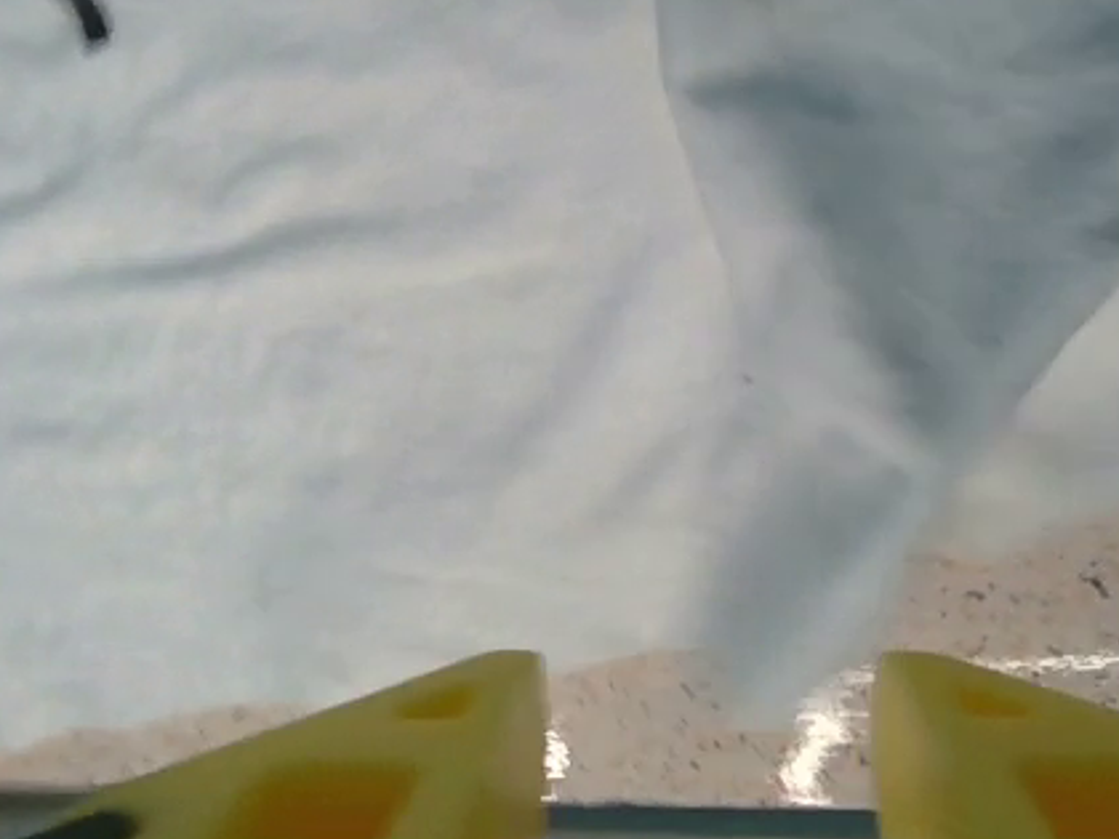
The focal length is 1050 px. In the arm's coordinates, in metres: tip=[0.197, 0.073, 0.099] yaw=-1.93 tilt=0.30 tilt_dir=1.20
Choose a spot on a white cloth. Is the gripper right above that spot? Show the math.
White cloth: at (326, 342)
Going straight down, the gripper lands at: (866, 292)
Offset right in the picture ≈ -0.108 m
Offset up in the picture ≈ -0.025 m
Picture right, in the arm's axes = (cos(yaw), sin(yaw)) = (cos(-1.93), sin(-1.93)) = (-0.352, -0.936)
Picture up, in the arm's axes = (-sin(yaw), cos(yaw)) = (0.936, -0.352)
Move = offset right * picture right + offset up * picture up = -0.108 * (-0.352, -0.936) + (-0.025) * (0.936, -0.352) = (0.015, 0.110) m
New position = tip + move = (0.197, 0.073) + (0.015, 0.110) = (0.212, 0.183) m
Distance to move = sqrt(0.015^2 + 0.110^2) = 0.111 m
Lined up (within 0.02 m)? 0.111 >= 0.02, so no
